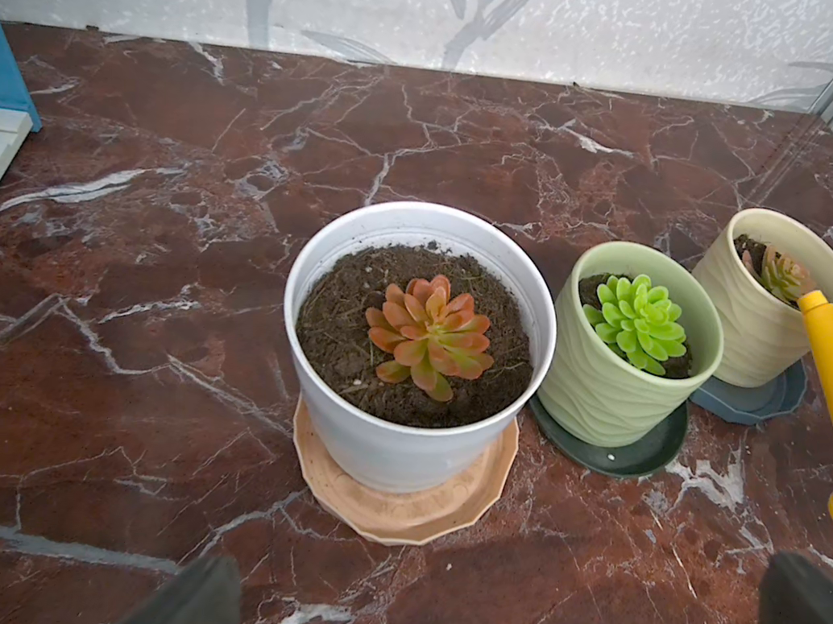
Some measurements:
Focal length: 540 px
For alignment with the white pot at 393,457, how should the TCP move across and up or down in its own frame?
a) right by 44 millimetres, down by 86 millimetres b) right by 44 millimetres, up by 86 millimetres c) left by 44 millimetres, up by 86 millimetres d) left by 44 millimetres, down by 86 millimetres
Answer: d
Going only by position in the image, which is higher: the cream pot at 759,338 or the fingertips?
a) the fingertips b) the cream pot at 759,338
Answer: b
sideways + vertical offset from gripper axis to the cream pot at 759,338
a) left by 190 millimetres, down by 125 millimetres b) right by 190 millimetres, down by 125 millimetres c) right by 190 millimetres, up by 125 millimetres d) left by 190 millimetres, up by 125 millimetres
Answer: b
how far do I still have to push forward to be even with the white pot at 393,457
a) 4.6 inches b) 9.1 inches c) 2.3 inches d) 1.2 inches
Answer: a
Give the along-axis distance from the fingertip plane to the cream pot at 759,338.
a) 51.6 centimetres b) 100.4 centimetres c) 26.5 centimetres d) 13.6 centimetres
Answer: c
